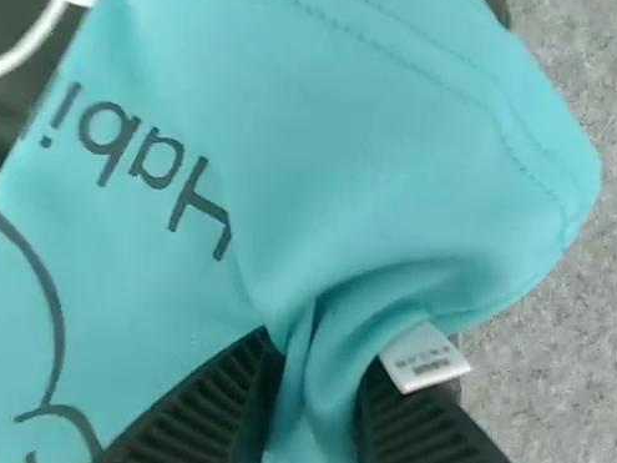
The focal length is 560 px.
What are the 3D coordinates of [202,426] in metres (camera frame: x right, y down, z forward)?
(-0.018, 0.032, 0.095)

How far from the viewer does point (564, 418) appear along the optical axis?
22.6 centimetres

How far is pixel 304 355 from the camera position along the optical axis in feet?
0.397

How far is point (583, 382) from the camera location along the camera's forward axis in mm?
225

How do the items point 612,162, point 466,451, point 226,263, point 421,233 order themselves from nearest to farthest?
point 466,451 → point 421,233 → point 226,263 → point 612,162

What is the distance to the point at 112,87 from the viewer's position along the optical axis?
5.38 inches

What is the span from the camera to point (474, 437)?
90 millimetres

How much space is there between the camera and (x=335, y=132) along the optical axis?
0.399 feet

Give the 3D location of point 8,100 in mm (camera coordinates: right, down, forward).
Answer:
(-72, -32, 141)

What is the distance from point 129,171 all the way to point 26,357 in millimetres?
51

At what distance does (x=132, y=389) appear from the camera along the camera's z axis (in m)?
0.141

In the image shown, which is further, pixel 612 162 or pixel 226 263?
pixel 612 162

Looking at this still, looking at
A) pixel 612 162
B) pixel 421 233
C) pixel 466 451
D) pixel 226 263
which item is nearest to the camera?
pixel 466 451

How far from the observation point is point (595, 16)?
0.209 meters

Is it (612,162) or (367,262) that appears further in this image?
(612,162)

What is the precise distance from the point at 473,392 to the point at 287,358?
0.126 meters

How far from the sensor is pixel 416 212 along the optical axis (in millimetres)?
117

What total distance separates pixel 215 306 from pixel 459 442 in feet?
0.228

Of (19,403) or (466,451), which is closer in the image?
(466,451)

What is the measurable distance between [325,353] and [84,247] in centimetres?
6.6

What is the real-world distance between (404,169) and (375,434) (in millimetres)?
53

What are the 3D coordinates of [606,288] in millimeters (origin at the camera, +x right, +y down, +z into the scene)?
(121, 23, 222)

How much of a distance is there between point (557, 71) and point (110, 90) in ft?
0.529
